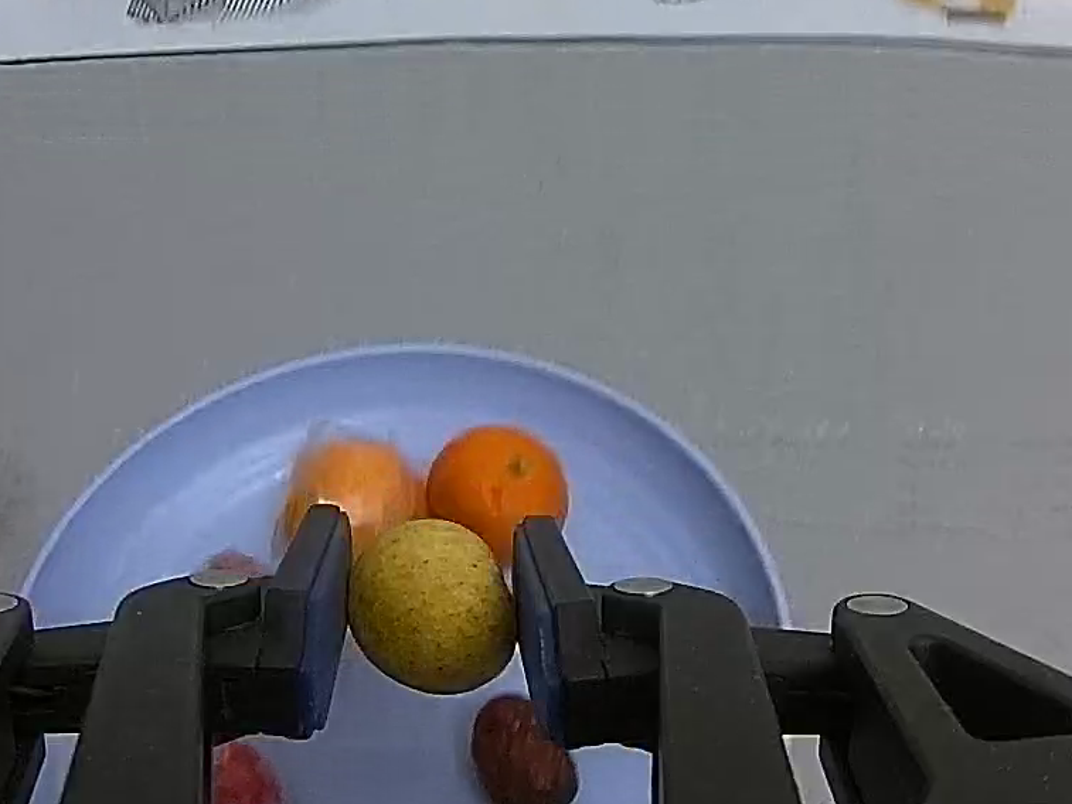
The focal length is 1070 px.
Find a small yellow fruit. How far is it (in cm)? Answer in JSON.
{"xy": [431, 609], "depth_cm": 12.5}
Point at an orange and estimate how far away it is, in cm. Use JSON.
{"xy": [486, 480], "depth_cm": 26.8}
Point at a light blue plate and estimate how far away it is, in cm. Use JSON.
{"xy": [196, 487], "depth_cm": 30.5}
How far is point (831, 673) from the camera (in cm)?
8.8
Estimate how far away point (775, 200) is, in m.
0.37
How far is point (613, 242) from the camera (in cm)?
37.0
